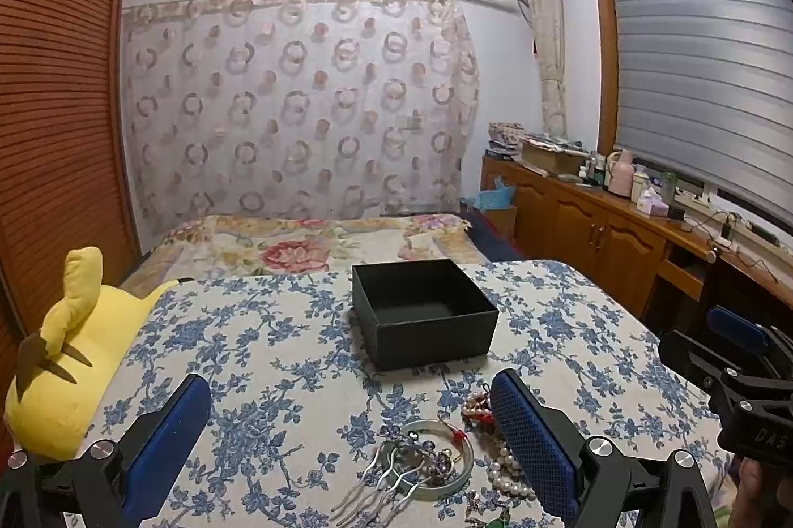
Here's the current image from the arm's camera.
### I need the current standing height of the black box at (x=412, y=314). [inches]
2 in

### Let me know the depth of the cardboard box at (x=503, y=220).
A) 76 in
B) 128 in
A

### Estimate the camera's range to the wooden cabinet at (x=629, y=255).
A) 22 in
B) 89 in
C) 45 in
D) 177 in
C

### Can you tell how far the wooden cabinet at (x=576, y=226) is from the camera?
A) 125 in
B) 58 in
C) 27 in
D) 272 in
B

